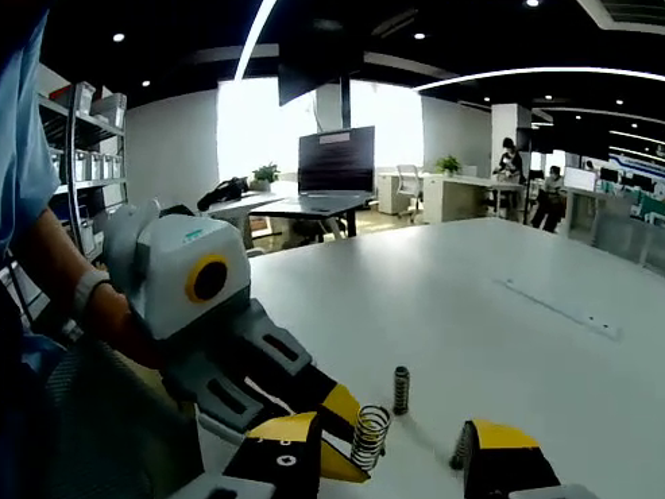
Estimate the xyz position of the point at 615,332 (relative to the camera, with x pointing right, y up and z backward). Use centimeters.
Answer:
(47.1, -12.7, -28.7)

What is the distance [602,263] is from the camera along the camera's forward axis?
0.570 m

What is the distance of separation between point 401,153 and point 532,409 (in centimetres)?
512.4

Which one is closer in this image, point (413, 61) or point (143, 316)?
point (143, 316)

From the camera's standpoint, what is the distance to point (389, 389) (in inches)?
11.21

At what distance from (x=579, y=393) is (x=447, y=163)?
4.442 metres

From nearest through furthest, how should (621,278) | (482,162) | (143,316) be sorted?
(143,316)
(621,278)
(482,162)

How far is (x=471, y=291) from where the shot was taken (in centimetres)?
48.6

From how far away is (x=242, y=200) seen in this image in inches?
101.09

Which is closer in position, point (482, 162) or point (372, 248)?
point (372, 248)

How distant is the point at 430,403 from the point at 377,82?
5171mm

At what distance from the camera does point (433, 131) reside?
4.963 meters

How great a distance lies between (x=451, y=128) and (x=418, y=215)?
7.334 ft

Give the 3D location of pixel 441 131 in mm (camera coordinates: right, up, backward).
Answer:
(2033, 2392, -5006)

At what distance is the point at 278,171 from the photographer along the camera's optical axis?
3.506 meters

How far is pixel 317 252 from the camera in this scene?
2.510 feet

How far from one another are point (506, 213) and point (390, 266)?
3.930 meters

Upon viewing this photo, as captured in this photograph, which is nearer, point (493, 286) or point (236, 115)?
point (493, 286)

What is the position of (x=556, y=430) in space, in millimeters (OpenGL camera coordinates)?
(217, -179, -175)

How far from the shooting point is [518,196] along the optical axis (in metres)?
3.455

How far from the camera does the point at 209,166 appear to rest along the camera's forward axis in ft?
12.852

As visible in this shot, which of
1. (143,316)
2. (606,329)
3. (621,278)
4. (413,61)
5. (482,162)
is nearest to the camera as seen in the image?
(143,316)

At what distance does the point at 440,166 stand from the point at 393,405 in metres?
4.497
